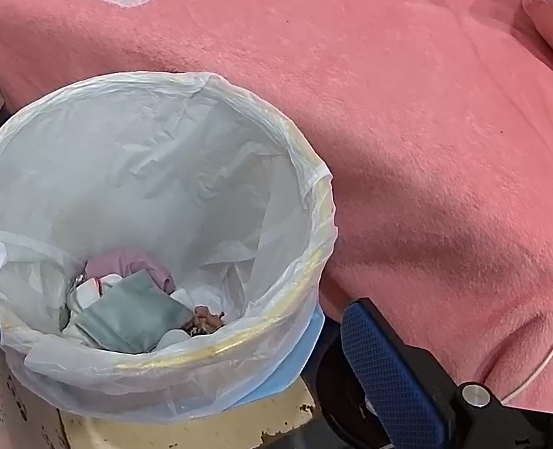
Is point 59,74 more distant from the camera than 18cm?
yes
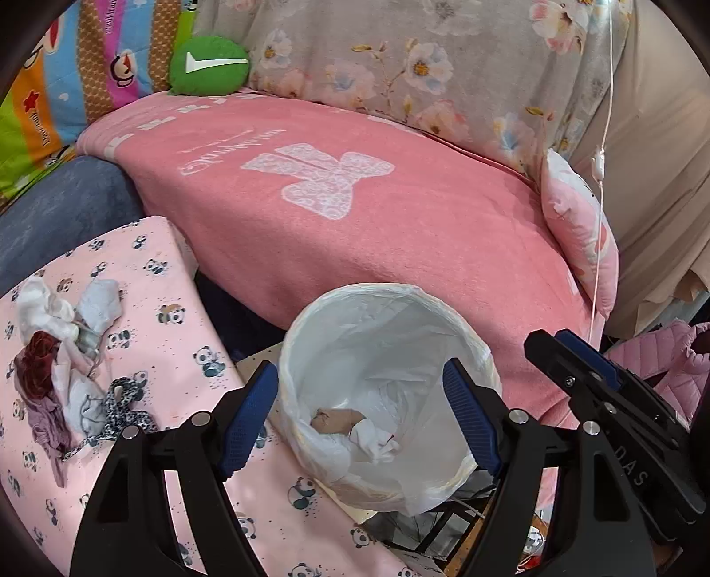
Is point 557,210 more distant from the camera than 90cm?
no
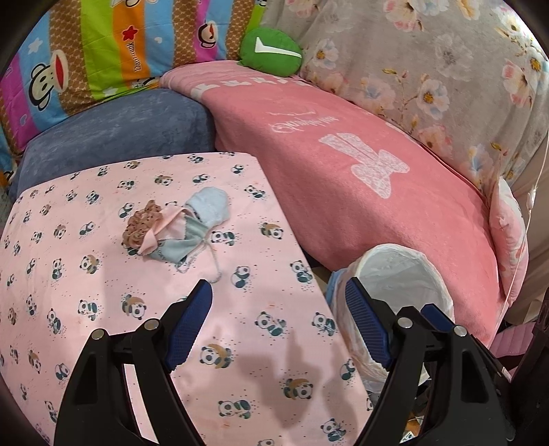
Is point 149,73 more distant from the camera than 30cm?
yes
